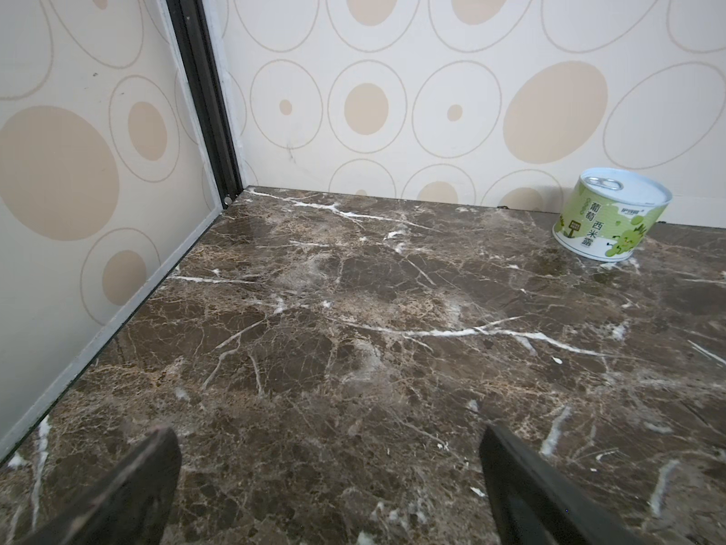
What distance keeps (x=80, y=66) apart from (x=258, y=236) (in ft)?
0.696

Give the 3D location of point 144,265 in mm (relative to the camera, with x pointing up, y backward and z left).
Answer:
(8, -340, 263)

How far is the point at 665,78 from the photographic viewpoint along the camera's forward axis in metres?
0.362

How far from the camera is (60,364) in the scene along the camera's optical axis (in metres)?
0.253

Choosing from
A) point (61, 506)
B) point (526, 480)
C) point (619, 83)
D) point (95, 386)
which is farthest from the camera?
point (619, 83)

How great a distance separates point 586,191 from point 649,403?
19.0 cm

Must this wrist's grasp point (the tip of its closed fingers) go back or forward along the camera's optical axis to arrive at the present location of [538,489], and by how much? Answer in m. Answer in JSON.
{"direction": "back", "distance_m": 0.019}

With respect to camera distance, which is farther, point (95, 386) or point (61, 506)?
point (95, 386)

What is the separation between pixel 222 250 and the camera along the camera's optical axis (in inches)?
13.06

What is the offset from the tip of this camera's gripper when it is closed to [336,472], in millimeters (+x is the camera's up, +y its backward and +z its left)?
(-62, -90, 6)

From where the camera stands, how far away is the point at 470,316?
28.1 cm

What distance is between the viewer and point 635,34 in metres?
0.343

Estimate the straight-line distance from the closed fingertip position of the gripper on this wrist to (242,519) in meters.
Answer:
0.118

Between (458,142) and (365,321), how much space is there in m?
0.278

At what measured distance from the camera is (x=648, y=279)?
1.074 ft

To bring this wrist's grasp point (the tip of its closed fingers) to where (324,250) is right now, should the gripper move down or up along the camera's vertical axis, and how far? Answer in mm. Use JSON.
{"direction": "up", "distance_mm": 73}

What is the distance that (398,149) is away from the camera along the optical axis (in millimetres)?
431

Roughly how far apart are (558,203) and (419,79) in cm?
24.8

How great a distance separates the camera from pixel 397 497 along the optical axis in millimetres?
178

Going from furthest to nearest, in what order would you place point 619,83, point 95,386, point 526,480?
1. point 619,83
2. point 95,386
3. point 526,480

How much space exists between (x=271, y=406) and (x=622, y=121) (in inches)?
18.83

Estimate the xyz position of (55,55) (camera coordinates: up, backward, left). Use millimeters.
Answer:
(168, -226, 255)

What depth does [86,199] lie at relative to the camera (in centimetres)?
26.4

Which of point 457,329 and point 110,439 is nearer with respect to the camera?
point 110,439

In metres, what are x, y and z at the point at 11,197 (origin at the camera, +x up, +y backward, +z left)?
(0.054, -0.206, 0.270)

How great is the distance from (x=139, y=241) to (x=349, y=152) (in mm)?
293

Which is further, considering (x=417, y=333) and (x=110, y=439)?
(x=417, y=333)
